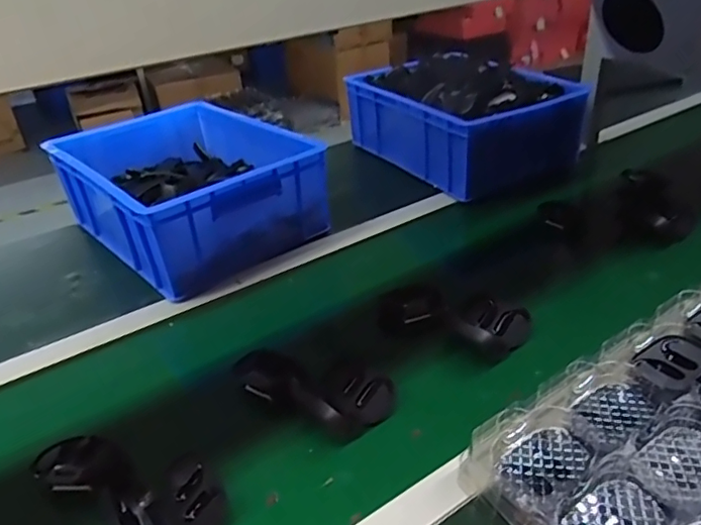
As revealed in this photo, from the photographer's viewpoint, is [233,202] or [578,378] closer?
[578,378]

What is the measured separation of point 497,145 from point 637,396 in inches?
20.16

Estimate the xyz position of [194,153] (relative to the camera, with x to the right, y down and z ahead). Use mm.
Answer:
(-298, -208, 1122)

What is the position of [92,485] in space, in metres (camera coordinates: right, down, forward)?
(-0.241, 0.208, 0.545)

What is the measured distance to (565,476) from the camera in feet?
1.61

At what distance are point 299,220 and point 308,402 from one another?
38.1 centimetres

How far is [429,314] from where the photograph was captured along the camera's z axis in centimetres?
74.4

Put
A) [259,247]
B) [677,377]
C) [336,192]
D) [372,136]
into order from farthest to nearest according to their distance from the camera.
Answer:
[336,192]
[372,136]
[259,247]
[677,377]

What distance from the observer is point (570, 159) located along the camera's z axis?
1.00 meters

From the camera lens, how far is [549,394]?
557 millimetres

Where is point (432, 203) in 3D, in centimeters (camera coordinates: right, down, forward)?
(14.8, -10.6, 103.5)

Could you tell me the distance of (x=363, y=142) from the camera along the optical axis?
121.5cm

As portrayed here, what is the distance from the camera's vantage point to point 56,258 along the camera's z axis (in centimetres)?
92.0

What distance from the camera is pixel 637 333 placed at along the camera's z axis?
2.001ft

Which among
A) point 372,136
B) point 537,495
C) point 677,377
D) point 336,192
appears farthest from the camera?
point 336,192

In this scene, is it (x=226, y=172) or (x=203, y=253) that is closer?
(x=203, y=253)

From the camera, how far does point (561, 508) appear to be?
0.46 meters

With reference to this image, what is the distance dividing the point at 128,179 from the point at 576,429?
82.5 cm

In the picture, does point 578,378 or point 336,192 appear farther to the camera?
point 336,192

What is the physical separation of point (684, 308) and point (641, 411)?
0.17 metres

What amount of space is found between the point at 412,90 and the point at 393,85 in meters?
0.10

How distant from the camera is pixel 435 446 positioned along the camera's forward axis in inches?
27.46

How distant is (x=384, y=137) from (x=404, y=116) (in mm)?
86
